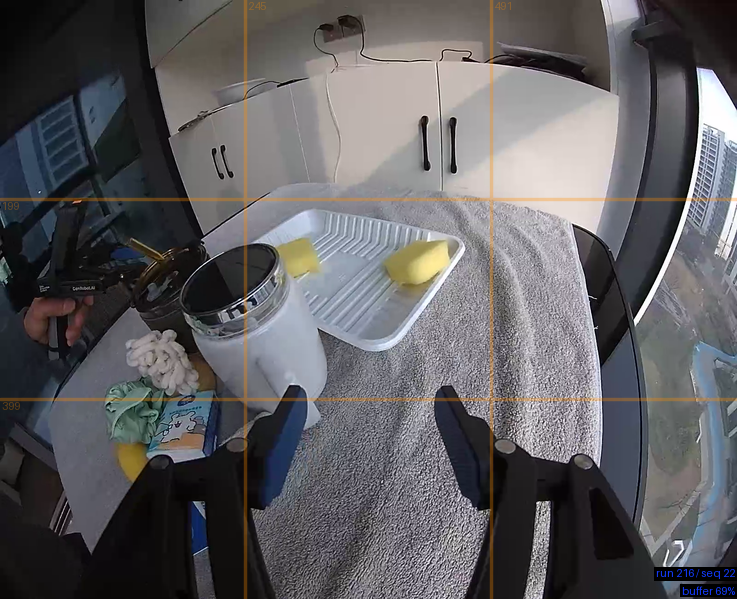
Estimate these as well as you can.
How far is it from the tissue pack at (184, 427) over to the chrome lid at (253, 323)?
107 millimetres

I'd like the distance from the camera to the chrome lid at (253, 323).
153 millimetres

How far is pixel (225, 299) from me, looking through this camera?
143 millimetres

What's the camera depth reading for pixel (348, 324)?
280 millimetres

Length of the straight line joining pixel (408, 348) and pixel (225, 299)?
163 millimetres

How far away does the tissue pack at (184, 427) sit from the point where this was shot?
167 millimetres

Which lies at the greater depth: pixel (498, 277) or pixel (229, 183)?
Pixel (229, 183)

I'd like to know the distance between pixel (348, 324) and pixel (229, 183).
925 millimetres

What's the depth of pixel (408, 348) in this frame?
253 millimetres

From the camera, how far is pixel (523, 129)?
402 millimetres

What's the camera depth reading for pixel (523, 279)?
302 millimetres

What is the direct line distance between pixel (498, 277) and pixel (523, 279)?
38 millimetres

